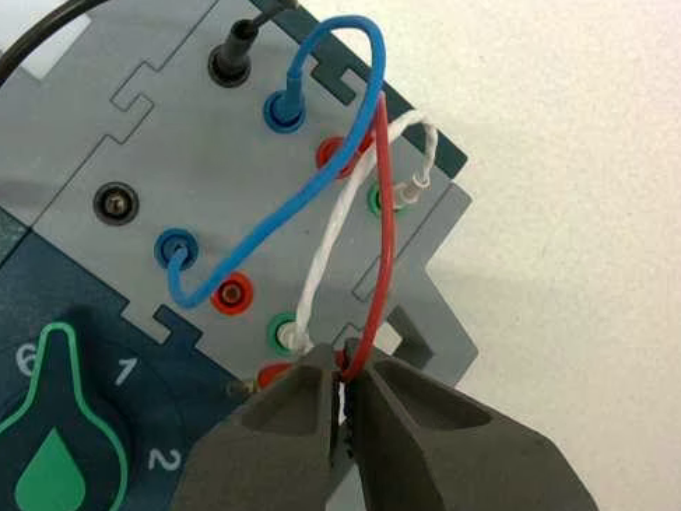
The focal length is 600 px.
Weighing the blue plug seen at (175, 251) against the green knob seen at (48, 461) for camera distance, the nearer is the green knob.
